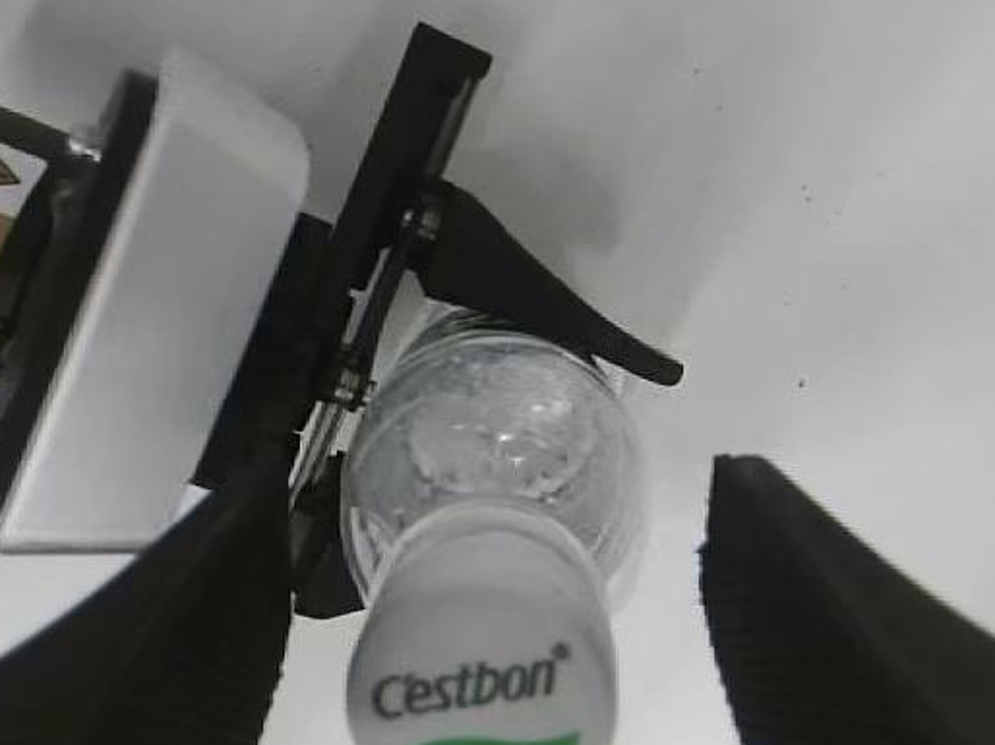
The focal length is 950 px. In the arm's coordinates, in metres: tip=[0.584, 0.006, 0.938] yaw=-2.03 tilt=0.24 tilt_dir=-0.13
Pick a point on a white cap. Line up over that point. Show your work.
White cap: at (481, 685)
Going straight down, the gripper lands at: (501, 532)
Offset right in the image ≈ -0.001 m
Offset up in the image ≈ -0.011 m
Image right, in the arm's axes = (cos(yaw), sin(yaw)) = (cos(-2.03), sin(-2.03)) = (-0.443, -0.896)
Image up, in the arm's axes = (-sin(yaw), cos(yaw)) = (0.896, -0.443)
Move = offset right * image right + offset up * image up = -0.001 * (-0.443, -0.896) + (-0.011) * (0.896, -0.443) = (-0.009, 0.006) m
Target = tip + move = (0.584, 0.006) + (-0.009, 0.006) = (0.575, 0.012) m
Distance to move = sqrt((-0.009)^2 + 0.006^2) = 0.011 m
Lined up to begin with (within 0.02 m)? 0.011 < 0.02, so yes
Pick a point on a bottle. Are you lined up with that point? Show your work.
Bottle: at (529, 411)
Going straight down, the gripper lands at: (501, 532)
Offset right in the image ≈ 0.001 m
Offset up in the image ≈ 0.000 m
Image right, in the arm's axes = (cos(yaw), sin(yaw)) = (cos(-2.03), sin(-2.03)) = (-0.443, -0.896)
Image up, in the arm's axes = (-sin(yaw), cos(yaw)) = (0.896, -0.443)
Move = offset right * image right + offset up * image up = 0.001 * (-0.443, -0.896) + 0.000 * (0.896, -0.443) = (0.000, -0.001) m
Target = tip + move = (0.584, 0.006) + (0.000, -0.001) = (0.584, 0.005) m
Distance to move = sqrt(0.000^2 + (-0.001)^2) = 0.001 m
Lined up (within 0.02 m)? 0.001 < 0.02, so yes
